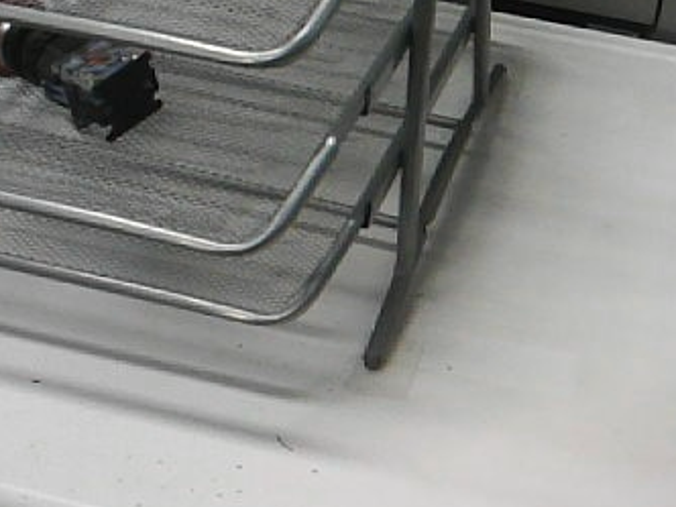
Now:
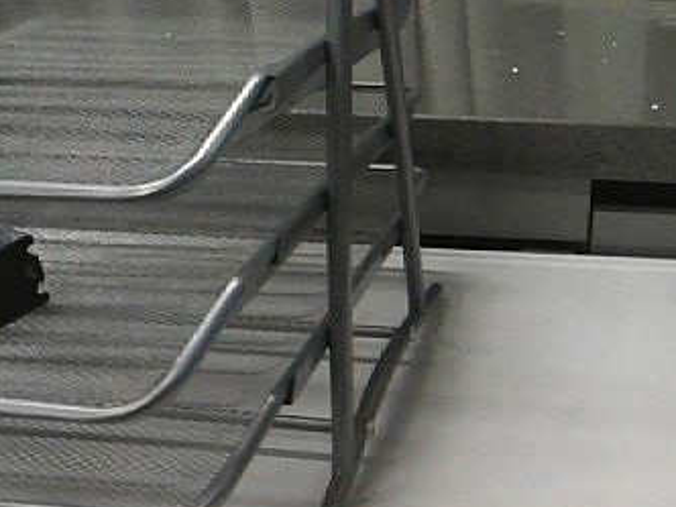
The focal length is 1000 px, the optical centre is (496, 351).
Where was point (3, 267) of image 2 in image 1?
[127, 84]
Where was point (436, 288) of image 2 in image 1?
[500, 69]
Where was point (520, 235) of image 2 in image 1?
[588, 11]
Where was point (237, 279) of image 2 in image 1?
[329, 139]
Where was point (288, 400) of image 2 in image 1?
[365, 224]
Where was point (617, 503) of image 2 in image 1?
[634, 324]
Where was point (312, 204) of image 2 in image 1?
[397, 47]
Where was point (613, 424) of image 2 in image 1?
[643, 242]
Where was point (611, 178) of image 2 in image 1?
out of view
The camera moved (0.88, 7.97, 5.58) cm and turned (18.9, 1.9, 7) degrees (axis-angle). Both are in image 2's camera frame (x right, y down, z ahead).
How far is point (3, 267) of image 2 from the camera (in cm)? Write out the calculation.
Match in image 1: (127, 84)
Lens distortion: small
Corrected for the turn = (127, 84) rotated by (-18.9, -1.9, -7) degrees = (89, 466)
Parallax in y = 466 - 267 = 199 px
Pixels from centre = 466 - 351 = 115 px
Depth = (focal length * move down - pixels from centre * move ahead) / parallax = (1000 * 7.97 - 115 * 5.58) / 199 = (7970 - 641.7) / 199 = 7328.3 / 199 = 36.8 cm
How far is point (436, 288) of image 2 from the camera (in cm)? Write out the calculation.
Match in image 1: (500, 69)
Lens distortion: small
Corrected for the turn = (500, 69) rotated by (-18.9, -1.9, -7) degrees = (454, 409)
Parallax in y = 409 - 288 = 121 px
Pixels from centre = 409 - 351 = 58 px
Depth = (focal length * move down - pixels from centre * move ahead) / parallax = (1000 * 7.97 - 58 * 5.58) / 121 = (7970 - 323.64) / 121 = 7646.36 / 121 = 63.2 cm
